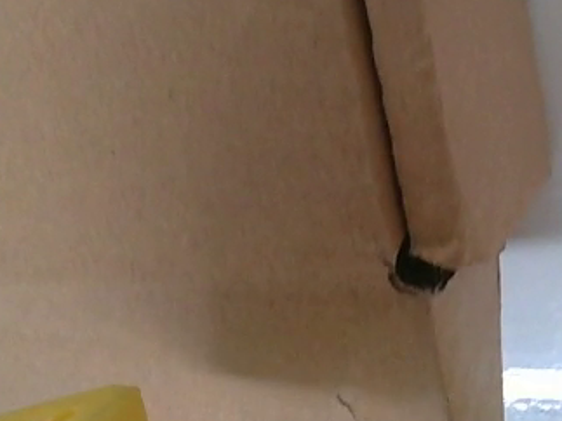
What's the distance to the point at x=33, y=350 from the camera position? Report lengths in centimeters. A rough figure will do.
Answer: Estimated at 13 centimeters.
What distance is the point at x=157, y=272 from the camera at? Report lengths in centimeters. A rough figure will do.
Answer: It's 11 centimeters away.
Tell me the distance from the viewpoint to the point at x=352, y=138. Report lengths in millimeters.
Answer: The point at x=352, y=138 sits about 85 millimeters away.
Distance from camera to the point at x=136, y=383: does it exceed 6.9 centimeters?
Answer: Yes.
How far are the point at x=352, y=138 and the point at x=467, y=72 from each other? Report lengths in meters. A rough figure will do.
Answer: Straight line: 0.02 meters.
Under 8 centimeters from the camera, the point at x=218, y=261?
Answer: No.
